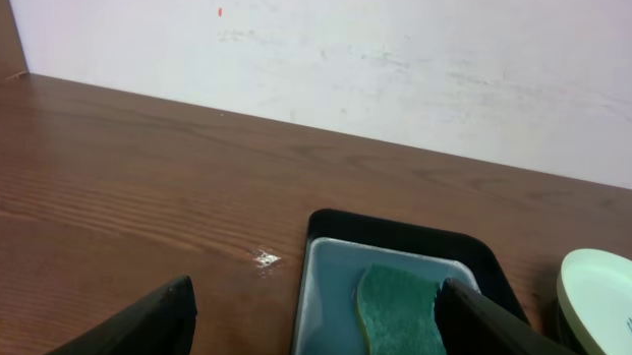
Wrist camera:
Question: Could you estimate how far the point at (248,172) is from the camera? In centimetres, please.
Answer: ~44.9 centimetres

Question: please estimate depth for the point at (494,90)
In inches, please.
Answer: ~22.0 inches

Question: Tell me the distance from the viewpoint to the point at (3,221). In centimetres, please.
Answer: ~30.4 centimetres

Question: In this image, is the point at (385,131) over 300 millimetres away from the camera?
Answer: yes

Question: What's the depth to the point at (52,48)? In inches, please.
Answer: ~22.4 inches

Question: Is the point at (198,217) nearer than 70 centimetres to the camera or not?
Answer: yes

